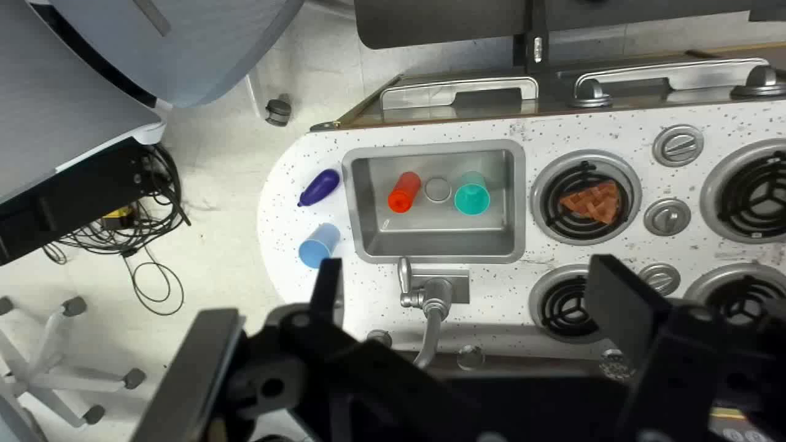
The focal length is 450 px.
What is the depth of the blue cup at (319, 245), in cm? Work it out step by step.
Real span: about 7.2 cm
Edge pixels: (303, 262), (337, 228)
Span in pixels = sqrt((337 - 303)^2 + (262 - 228)^2) = 48 px
Distance = focal length * real span / span in pixels = 450 * 7.2 / 48 = 67.5 cm
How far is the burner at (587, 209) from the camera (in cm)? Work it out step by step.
Real span: about 10.3 cm
Edge pixels: (565, 170), (602, 236)
Span in pixels = sqrt((602 - 565)^2 + (236 - 170)^2) = 76 px
Distance = focal length * real span / span in pixels = 450 * 10.3 / 76 = 61.0 cm
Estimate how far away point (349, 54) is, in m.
1.148
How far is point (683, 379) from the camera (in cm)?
8.4
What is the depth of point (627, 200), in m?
0.558
